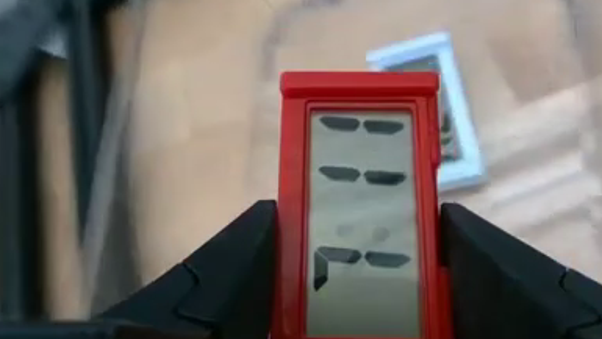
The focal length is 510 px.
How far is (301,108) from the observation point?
0.107m

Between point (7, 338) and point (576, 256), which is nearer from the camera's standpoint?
point (7, 338)

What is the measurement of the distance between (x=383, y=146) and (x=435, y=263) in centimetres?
2.5

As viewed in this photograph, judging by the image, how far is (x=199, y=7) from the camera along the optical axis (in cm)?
28.0

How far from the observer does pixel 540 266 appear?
76mm

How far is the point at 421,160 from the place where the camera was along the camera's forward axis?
102mm

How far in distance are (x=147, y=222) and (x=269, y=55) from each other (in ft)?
0.342

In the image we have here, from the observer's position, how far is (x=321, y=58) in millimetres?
244

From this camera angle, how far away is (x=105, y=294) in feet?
0.796

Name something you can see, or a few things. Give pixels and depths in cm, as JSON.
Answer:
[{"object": "grey display", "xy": [360, 258], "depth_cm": 9.7}, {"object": "white-blue rectangle", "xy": [465, 136], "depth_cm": 19.2}]

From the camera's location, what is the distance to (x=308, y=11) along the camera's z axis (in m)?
0.253

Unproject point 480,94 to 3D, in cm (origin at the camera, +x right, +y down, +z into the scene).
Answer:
(7.6, -3.2, 21.2)

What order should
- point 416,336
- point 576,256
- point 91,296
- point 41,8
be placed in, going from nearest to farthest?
point 416,336 < point 576,256 < point 91,296 < point 41,8

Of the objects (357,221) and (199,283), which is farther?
(357,221)

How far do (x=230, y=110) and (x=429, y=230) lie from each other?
0.174 meters

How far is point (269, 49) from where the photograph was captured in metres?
0.256

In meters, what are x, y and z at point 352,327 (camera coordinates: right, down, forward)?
(0.009, 0.028, 0.093)
